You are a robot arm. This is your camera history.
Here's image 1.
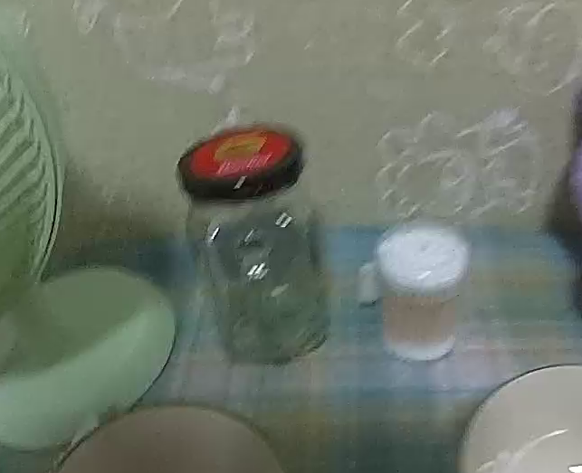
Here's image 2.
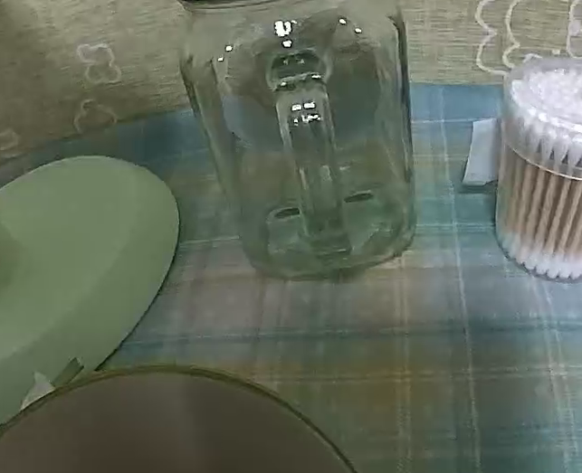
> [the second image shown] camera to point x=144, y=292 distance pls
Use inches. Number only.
9.6
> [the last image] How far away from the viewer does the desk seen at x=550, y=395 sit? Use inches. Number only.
6.8
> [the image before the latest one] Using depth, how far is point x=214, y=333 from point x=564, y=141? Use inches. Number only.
11.8
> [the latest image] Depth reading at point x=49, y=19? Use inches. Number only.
11.7
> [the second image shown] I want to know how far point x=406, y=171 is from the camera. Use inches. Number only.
8.2
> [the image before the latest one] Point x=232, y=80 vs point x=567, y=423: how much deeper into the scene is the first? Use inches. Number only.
6.3
